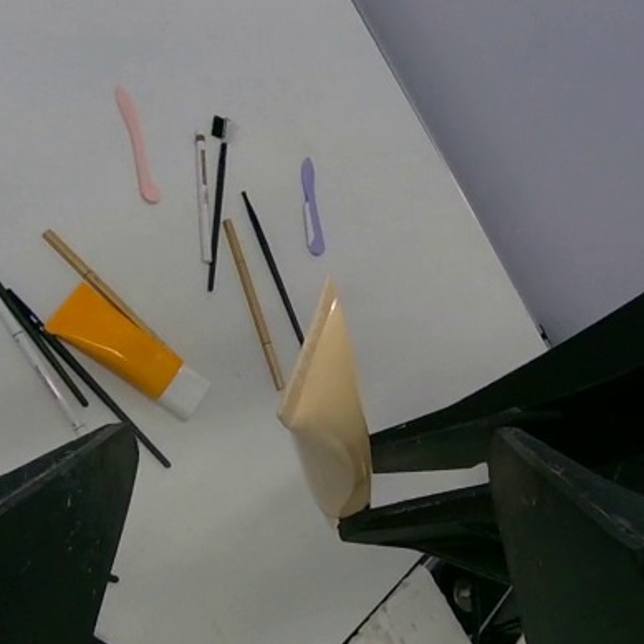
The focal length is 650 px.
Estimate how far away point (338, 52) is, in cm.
70.9
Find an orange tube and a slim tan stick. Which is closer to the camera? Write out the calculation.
Orange tube: at (86, 322), depth ≈ 44.2 cm
Slim tan stick: at (230, 229), depth ≈ 54.6 cm
Compare the depths: 44.2 < 54.6
Closer: orange tube
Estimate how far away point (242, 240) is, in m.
0.554
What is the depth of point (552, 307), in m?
0.817
